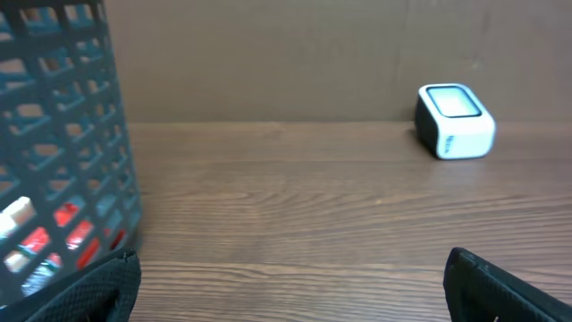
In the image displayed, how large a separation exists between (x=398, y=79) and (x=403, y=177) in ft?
0.796

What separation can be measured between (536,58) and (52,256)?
757mm

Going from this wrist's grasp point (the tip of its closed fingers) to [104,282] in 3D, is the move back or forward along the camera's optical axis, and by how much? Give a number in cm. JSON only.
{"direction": "back", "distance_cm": 1.9}

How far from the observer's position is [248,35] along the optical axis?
559mm

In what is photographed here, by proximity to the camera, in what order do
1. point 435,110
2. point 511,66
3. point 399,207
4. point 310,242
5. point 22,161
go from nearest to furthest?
1. point 22,161
2. point 310,242
3. point 399,207
4. point 435,110
5. point 511,66

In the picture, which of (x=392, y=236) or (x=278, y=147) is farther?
(x=278, y=147)

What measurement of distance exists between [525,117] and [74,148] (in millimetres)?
757

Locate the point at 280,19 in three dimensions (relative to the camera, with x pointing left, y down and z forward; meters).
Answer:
(0.013, -0.266, 0.541)

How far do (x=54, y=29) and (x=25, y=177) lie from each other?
93 mm

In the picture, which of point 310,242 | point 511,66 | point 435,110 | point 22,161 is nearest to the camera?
point 22,161

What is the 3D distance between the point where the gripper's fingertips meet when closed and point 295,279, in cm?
20.7

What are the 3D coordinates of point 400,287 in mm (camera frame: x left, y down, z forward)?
(-108, 119, 273)

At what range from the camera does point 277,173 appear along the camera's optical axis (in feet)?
1.484

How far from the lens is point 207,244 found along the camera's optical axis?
0.326m

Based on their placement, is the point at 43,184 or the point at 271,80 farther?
the point at 271,80

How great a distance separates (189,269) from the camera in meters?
0.298

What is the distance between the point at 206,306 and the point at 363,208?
215mm

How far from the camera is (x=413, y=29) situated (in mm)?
531

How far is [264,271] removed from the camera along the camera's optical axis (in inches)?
11.58

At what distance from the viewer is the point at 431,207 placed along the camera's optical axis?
1.215 ft

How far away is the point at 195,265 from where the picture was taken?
0.302 m

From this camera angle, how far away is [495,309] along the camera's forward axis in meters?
0.067

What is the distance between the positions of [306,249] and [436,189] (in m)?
0.215

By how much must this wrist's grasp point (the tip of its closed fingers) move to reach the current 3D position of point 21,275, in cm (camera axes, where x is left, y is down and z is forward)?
(14.8, 3.0, 6.6)

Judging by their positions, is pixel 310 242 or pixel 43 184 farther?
pixel 310 242

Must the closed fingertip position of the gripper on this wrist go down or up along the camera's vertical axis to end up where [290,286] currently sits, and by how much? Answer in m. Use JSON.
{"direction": "down", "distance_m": 0.086}

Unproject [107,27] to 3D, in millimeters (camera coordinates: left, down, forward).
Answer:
(146, -109, 233)
